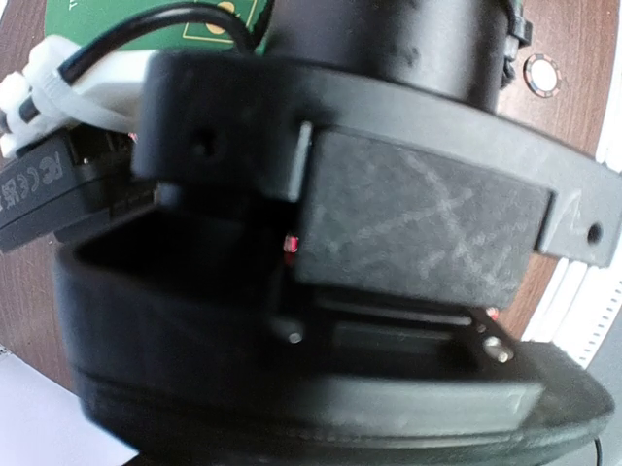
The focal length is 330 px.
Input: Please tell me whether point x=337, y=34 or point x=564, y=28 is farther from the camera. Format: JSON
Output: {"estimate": "point x=564, y=28"}
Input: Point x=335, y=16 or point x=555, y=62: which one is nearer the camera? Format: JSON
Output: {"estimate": "point x=335, y=16"}
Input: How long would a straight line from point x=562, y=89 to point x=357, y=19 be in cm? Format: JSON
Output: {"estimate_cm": 29.0}
